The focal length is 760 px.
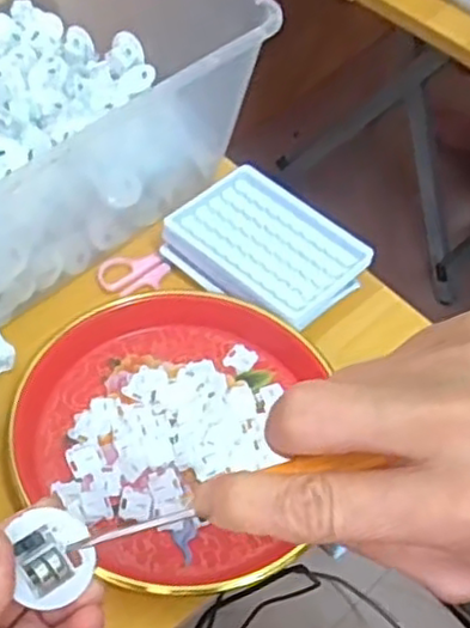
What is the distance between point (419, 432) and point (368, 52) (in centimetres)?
127.9

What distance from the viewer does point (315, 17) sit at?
1.350 metres

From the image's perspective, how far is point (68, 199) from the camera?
58.6cm

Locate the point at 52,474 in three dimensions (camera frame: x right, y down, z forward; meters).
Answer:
(-0.122, 0.106, 0.490)

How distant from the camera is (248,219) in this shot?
61.6 cm

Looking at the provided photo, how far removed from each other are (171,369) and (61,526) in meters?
0.299

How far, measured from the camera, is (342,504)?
7.60 inches

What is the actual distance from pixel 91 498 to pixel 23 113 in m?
0.312

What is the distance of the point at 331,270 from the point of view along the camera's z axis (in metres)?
0.593

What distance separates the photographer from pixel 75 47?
71.4cm

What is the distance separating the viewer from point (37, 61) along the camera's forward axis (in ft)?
2.162

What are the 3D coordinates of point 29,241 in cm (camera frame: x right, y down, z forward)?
(-14.8, -5.1, 55.4)

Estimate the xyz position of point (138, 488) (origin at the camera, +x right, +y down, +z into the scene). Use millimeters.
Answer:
(-63, 115, 487)

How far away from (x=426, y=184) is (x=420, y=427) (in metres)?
1.014

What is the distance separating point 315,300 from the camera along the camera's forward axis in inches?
22.58

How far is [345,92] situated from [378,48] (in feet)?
0.268

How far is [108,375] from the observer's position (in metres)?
0.544
